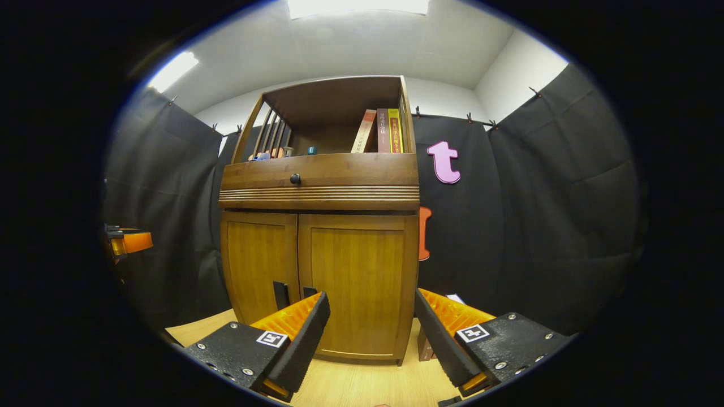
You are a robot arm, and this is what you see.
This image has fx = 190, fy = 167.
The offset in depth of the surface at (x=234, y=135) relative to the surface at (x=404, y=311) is 27.8 in.
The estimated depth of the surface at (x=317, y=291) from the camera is 14.6 in.
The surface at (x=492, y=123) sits 38.0 in from the camera.
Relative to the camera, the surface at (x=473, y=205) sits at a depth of 34.7 in.
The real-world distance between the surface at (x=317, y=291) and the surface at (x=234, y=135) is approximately 58.1 in.
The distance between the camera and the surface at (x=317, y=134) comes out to 34.9 in.
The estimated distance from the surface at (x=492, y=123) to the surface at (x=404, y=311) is 57.4 in.
